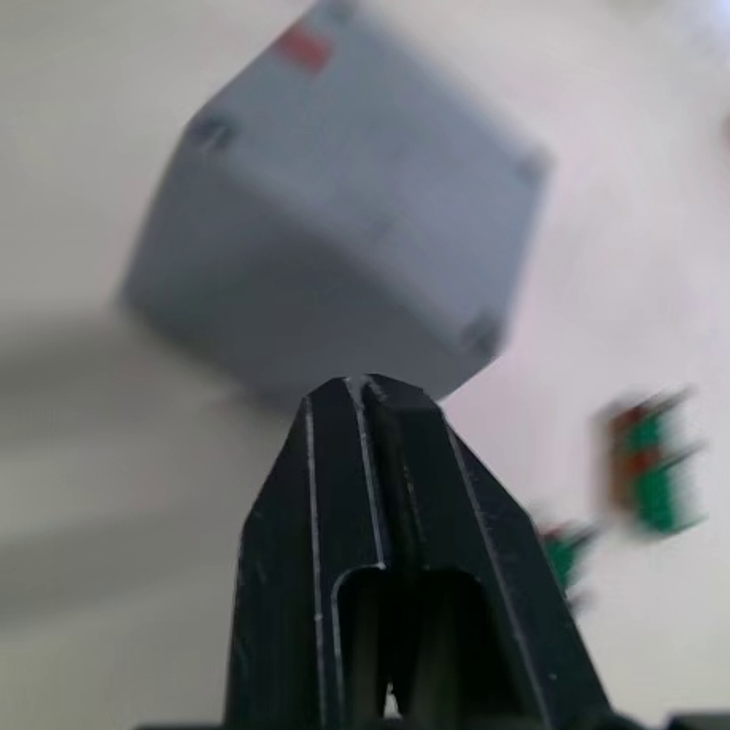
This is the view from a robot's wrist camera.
> Is the width of the grey box above 3.3 cm?
yes
> In this picture, how far from the camera is the grey box?
Estimated at 11.1 cm.
